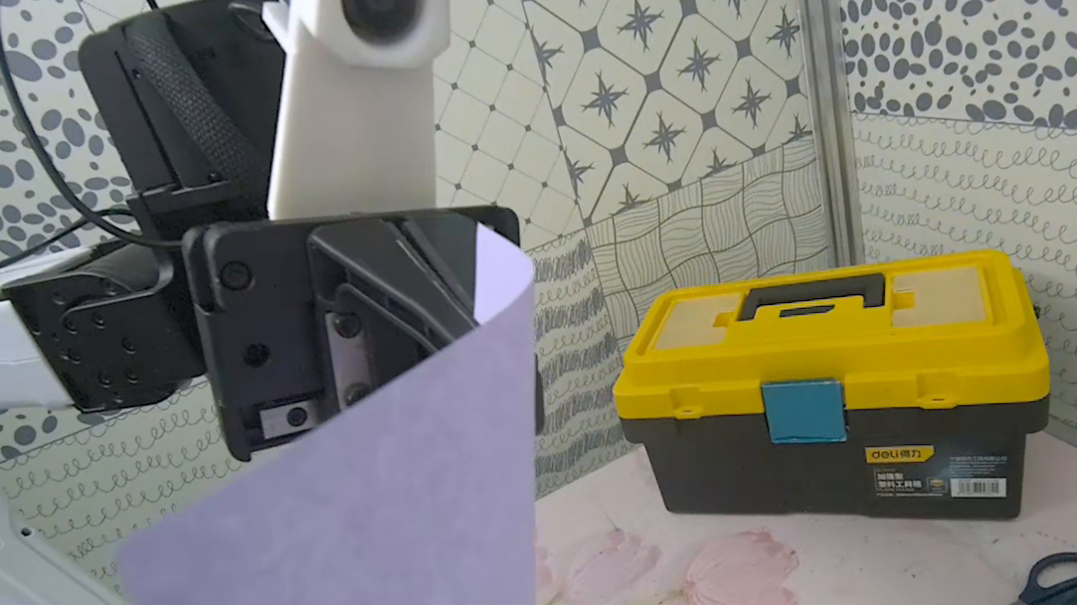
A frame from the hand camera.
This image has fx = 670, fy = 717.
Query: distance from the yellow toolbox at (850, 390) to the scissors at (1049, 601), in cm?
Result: 20.6 centimetres
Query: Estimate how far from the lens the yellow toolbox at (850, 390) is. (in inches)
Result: 21.5 inches
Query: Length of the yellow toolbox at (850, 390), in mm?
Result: 350 millimetres
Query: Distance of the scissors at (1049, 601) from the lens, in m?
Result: 0.504 metres
